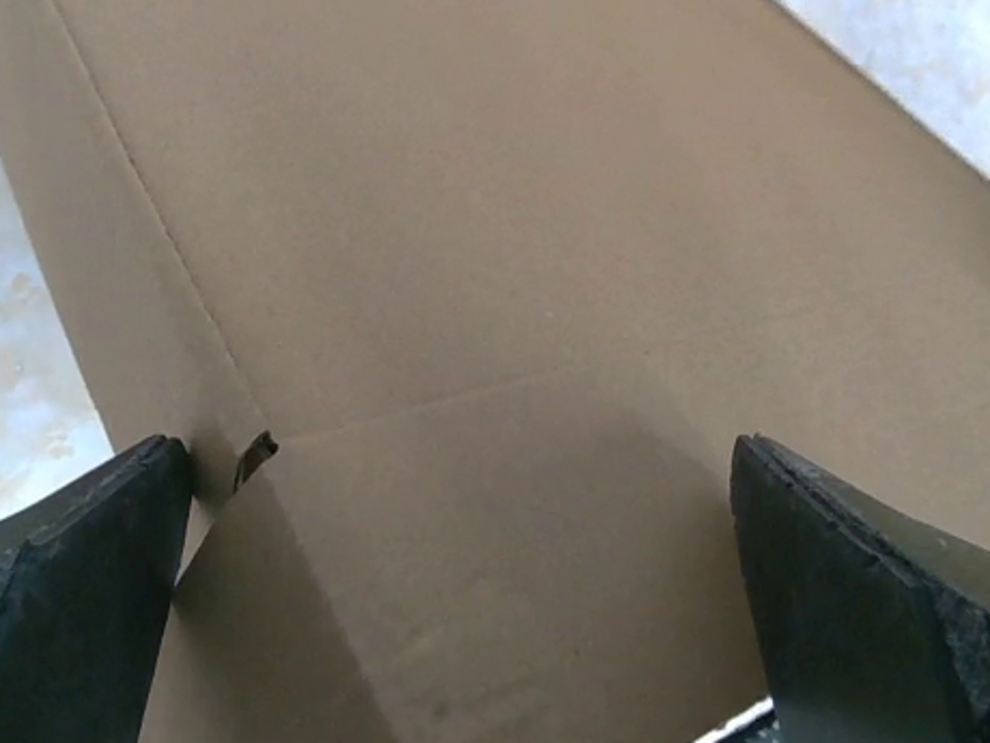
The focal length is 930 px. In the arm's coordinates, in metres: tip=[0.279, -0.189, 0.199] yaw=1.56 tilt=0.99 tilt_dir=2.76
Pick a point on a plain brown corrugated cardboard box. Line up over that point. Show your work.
Plain brown corrugated cardboard box: pixel (493, 222)
Going straight down, the gripper lands at: (460, 461)
Gap right in the image ≈ 0.021 m
Gap up in the image ≈ 0.043 m
Image right, in the arm's axes = (cos(yaw), sin(yaw)) = (cos(1.56), sin(1.56)) = (0.011, 1.000)
Image up, in the arm's axes = (-sin(yaw), cos(yaw)) = (-1.000, 0.011)
Move = gap right × image right + gap up × image up = 0.021 × (0.011, 1.000) + 0.043 × (-1.000, 0.011) = (-0.043, 0.021) m
Target = tip + move = (0.279, -0.189) + (-0.043, 0.021) = (0.236, -0.168) m
Length of the move = √((-0.043)² + 0.021²) = 0.048 m
Already lined up (within 0.02 m)? 0.048 ≥ 0.02, so no
